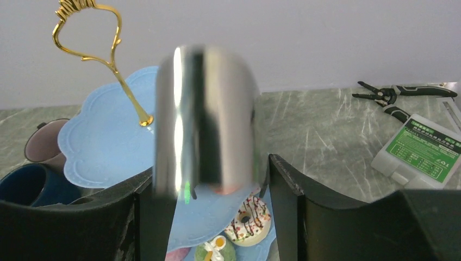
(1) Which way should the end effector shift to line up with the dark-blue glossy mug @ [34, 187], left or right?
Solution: Left
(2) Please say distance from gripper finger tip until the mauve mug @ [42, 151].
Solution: 17.0 inches
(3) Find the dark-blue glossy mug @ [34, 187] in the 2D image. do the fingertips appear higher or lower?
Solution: Higher
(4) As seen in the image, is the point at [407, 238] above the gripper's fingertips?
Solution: No
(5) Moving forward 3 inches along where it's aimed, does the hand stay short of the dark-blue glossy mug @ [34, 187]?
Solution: Yes
